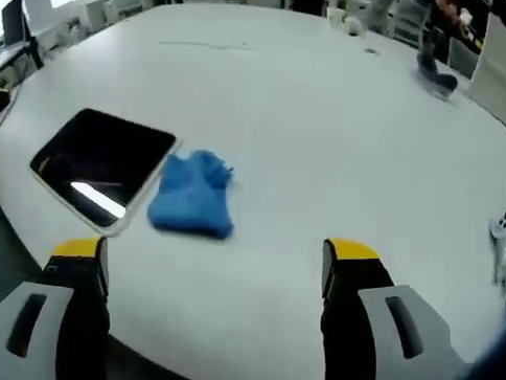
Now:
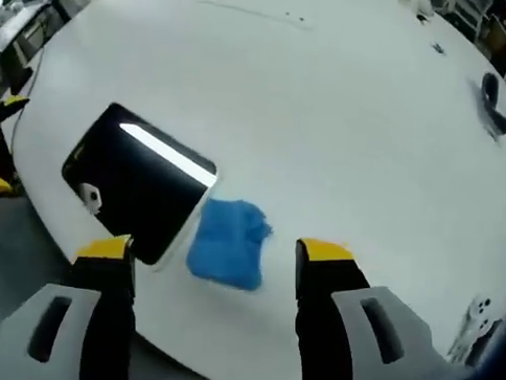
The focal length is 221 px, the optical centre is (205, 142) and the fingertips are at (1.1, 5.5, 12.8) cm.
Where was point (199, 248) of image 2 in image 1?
[160, 199]
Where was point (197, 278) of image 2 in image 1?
[160, 231]
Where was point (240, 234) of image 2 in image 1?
[201, 179]
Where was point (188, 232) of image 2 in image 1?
[150, 190]
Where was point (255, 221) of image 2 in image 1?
[214, 164]
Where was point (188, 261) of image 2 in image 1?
[150, 213]
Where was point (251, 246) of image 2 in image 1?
[215, 192]
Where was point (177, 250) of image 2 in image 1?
[138, 208]
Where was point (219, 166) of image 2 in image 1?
[178, 137]
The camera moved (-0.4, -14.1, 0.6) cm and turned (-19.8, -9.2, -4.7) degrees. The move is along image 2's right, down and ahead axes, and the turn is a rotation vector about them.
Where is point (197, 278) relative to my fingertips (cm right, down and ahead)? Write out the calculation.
Match in image 1: (160, 231)
Lens distortion: too large to triangulate
Estimated depth ≈ 22.5 cm
Right of the camera ≈ -1.0 cm
Down from the camera ≈ 16.1 cm
Offset = (right, down, depth) − fingertips = (-1.0, 16.1, 22.5) − (1.1, 5.5, 12.8) = (-2.1, 10.6, 9.7) cm
Between the fingers? no
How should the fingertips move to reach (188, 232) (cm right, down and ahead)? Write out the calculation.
Match in image 1: (150, 190)
Lens distortion: small
Without the rotation = (150, 190) rotated by (19.8, 9.2, 4.7) degrees = (187, 109)
Parallax in y = 109 − 232 = -123 px
Pixels from centre = 109 − 142 = -33 px
Depth = (focal length × move down − pixels from centre × move ahead) ÷ parallax = (221 × (-14.1) − (-33) × 0.6) ÷ (-123) = (-3116.1 − (-19.8)) ÷ (-123) = -3096.3 ÷ (-123) = 25.2 cm
Right of the camera ≈ -2.0 cm
Down from the camera ≈ 11.0 cm
Offset = (right, down, depth) − fingertips = (-2.0, 11.0, 25.2) − (1.1, 5.5, 12.8) = (-3.1, 5.5, 12.4) cm
Between the fingers? no
